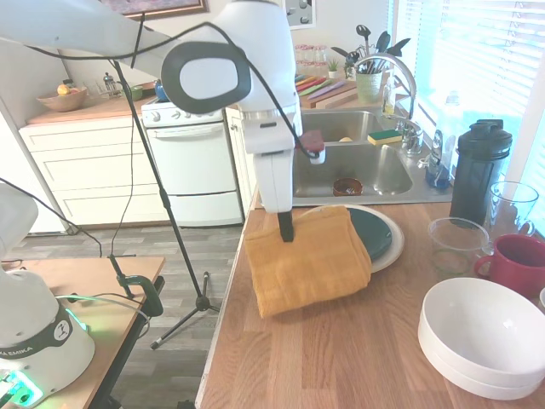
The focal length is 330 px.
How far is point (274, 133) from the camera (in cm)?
42.6
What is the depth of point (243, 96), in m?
0.423
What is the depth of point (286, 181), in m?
0.424
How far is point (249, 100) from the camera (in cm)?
43.9
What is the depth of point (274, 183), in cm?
42.6
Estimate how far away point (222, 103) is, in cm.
41.8
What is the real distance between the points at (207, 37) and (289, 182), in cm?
20.3
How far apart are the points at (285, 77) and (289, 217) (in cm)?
21.4
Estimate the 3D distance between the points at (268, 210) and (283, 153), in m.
0.076
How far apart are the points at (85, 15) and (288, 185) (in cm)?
33.5
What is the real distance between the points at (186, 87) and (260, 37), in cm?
10.9
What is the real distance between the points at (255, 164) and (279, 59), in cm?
13.6
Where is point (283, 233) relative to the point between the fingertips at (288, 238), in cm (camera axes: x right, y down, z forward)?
-0.8, -1.0, -1.6
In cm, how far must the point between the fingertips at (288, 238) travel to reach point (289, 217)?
5.0
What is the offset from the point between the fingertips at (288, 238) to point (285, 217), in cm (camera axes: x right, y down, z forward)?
-0.6, -3.6, -3.4
